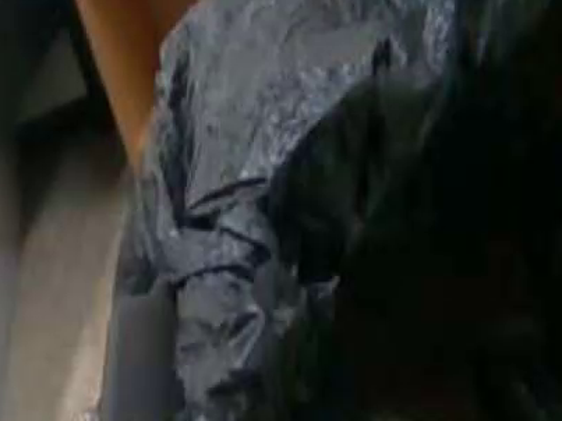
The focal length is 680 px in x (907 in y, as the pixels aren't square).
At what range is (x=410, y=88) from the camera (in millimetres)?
128

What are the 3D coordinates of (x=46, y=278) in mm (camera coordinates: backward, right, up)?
(-894, -318, -68)

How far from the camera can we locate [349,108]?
0.123 metres

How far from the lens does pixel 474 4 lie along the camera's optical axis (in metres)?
0.138

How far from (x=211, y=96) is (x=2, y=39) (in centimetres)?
73.7

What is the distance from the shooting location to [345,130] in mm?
123

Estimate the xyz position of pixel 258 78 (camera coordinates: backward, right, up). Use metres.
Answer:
(-0.126, -0.004, 0.018)

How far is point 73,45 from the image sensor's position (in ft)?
3.765

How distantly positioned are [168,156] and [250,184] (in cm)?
2.0

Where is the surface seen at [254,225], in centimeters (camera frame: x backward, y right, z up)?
(-11.7, -0.5, -0.2)

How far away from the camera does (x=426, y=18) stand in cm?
13.1

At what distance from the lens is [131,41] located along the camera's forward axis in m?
0.974

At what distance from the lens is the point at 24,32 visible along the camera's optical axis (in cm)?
85.4

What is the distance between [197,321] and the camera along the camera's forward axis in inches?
4.41

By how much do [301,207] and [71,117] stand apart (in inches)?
47.87
